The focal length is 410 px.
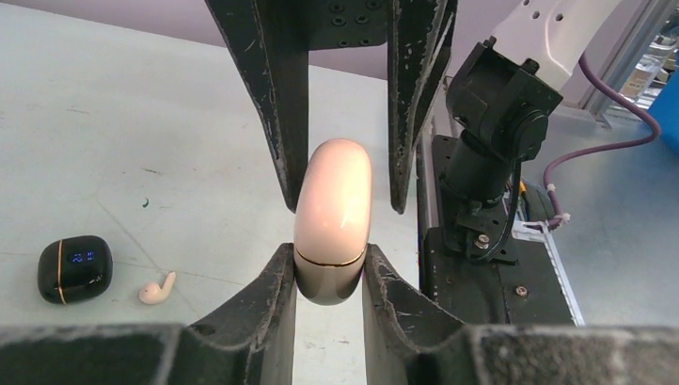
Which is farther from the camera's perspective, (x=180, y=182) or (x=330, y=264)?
(x=180, y=182)

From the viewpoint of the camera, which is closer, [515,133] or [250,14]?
[250,14]

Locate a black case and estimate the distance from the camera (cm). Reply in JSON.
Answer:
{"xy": [75, 268], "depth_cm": 27.7}

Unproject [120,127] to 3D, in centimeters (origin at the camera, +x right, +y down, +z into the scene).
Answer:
(-24.0, -7.1, 44.3)

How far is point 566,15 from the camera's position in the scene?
1.011ft

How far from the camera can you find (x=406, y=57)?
0.129 meters

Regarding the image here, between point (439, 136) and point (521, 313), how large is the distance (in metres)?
0.253

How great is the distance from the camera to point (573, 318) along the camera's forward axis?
332 millimetres

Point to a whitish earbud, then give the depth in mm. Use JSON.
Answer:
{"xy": [156, 288], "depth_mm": 288}

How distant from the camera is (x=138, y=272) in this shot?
1.008 ft

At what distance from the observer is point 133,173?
0.390 m

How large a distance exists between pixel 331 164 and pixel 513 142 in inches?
10.52

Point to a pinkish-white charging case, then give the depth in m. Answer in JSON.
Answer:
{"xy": [332, 212], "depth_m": 0.114}

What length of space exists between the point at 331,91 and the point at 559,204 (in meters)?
0.331

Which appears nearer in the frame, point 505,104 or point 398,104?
point 398,104

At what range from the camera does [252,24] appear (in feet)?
0.424

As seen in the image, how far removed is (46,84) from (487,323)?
554 mm

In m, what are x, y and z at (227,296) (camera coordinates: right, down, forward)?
(-0.085, 0.078, 0.304)

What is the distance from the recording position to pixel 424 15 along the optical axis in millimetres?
123

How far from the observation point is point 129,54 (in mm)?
577
